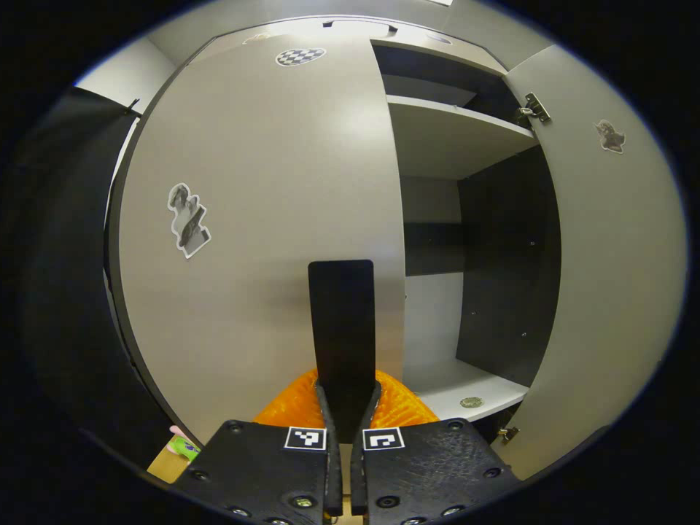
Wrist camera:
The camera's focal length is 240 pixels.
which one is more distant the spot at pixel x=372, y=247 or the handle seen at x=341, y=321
The spot at pixel x=372, y=247 is further away.
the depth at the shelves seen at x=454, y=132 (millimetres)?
Around 217 millimetres.
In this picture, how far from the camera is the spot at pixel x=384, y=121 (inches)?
About 6.4 inches.
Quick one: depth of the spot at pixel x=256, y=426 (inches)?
The spot at pixel x=256, y=426 sits about 2.4 inches away.
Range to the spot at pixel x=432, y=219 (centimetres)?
Close to 44.9 centimetres.
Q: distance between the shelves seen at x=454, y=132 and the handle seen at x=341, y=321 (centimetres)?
Approximately 26.7 centimetres.
